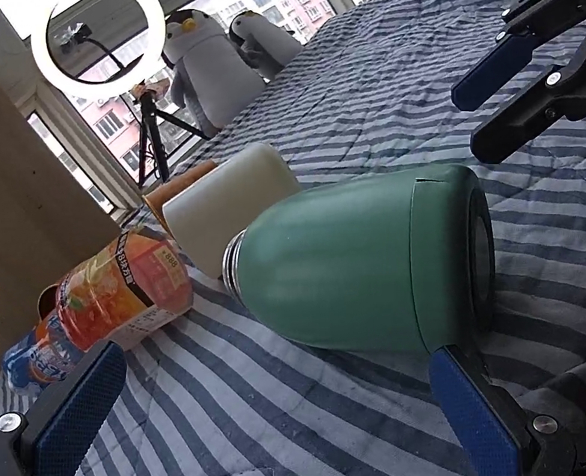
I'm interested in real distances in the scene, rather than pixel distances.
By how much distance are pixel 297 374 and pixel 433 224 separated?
0.356 ft

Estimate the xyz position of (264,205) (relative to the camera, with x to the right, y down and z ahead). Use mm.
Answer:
(-21, -23, 264)

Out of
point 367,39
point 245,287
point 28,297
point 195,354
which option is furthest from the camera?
point 367,39

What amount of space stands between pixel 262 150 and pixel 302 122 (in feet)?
0.721

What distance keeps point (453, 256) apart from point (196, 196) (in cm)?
20.0

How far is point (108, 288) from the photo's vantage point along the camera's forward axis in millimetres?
244

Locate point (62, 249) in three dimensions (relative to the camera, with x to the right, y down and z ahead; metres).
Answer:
(-0.406, 0.021, 0.563)

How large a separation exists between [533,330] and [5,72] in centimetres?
82.8

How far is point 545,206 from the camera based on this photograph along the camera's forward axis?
16.5 cm

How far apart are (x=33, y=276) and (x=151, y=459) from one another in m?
0.515

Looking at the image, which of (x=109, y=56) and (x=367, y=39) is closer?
(x=109, y=56)

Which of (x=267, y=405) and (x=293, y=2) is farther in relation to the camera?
(x=293, y=2)

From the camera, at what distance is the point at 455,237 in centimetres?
11.0

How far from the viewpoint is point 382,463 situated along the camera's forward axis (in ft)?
0.401

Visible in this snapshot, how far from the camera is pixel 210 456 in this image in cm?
16.4

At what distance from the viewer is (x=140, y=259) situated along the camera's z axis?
256 mm

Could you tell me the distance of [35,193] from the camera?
1.744 ft

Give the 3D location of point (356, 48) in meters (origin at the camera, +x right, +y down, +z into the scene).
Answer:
(0.122, -0.352, 0.620)

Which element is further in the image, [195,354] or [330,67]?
[330,67]

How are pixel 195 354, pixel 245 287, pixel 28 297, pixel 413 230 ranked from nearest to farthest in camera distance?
pixel 413 230 → pixel 245 287 → pixel 195 354 → pixel 28 297

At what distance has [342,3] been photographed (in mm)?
1017

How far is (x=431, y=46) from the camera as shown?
1.413ft

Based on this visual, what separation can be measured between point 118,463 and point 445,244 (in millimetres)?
232
